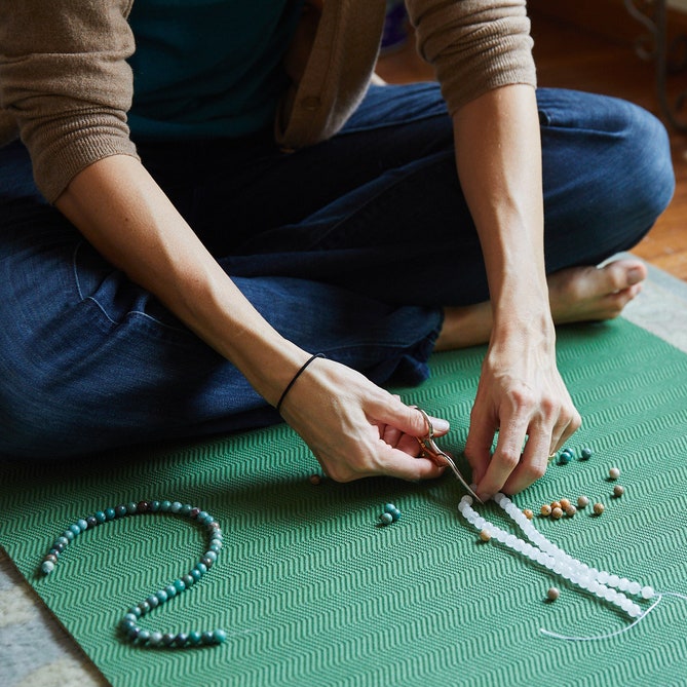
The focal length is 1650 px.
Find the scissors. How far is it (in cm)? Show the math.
Location: (441, 454)
Opposite edges: (414, 406), (480, 503)
Apparent size = √((480 - 414)² + (503 - 406)²) = 117 px
True size ≈ 9.6 cm
Depth = focal length × true size / apparent size = 1650 × 9.6 / 117 = 135.4 cm
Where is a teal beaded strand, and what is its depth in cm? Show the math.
Location: (169, 588)
Opposite edges: (93, 512), (221, 642)
Apparent size = √((221 - 93)² + (642 - 512)²) = 182 px
True size ≈ 14.0 cm
Depth = focal length × true size / apparent size = 1650 × 14.0 / 182 = 126.9 cm
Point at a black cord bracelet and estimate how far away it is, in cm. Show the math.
Location: (296, 378)
Opposite edges: (277, 411), (315, 354)
Apparent size = √((315 - 277)² + (411 - 354)²) = 69 px
True size ≈ 5.3 cm
Depth = focal length × true size / apparent size = 1650 × 5.3 / 69 = 126.7 cm
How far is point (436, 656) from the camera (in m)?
1.19
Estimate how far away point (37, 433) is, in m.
1.35
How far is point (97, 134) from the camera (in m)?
1.30
